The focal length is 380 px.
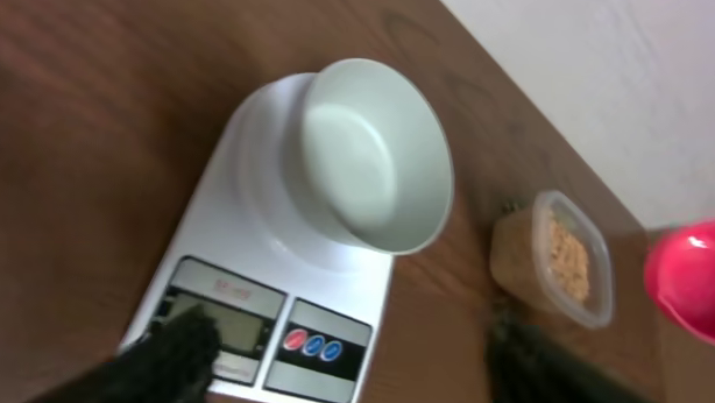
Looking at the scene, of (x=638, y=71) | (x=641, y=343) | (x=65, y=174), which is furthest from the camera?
(x=641, y=343)

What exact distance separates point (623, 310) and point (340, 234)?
2.262 feet

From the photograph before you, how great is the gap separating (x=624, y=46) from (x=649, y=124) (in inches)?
6.62

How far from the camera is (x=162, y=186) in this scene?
0.220 m

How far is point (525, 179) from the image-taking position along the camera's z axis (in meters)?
0.517

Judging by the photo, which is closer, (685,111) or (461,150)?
(461,150)

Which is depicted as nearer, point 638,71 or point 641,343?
point 638,71

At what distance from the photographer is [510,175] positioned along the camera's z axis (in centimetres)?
49.2

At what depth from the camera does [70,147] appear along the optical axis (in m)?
0.195

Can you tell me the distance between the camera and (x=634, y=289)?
725 mm

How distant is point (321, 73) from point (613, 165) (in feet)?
2.213

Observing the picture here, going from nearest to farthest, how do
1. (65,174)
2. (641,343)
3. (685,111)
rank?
(65,174) → (685,111) → (641,343)

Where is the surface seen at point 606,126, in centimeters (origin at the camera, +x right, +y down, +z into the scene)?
(39.3, -11.9, 59.4)

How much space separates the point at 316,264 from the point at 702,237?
0.214m

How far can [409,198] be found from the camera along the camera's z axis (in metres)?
0.271

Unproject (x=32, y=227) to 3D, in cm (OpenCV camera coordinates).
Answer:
(-15.6, 1.3, 17.9)

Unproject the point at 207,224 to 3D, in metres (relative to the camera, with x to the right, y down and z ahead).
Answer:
(-0.083, 0.013, 0.209)

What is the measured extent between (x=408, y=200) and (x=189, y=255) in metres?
0.147

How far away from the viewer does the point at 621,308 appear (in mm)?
666

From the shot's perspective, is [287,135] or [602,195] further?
[602,195]

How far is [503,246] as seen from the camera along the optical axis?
1.305 feet

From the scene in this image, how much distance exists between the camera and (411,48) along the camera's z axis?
40.5 cm

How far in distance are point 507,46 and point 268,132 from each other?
409 mm
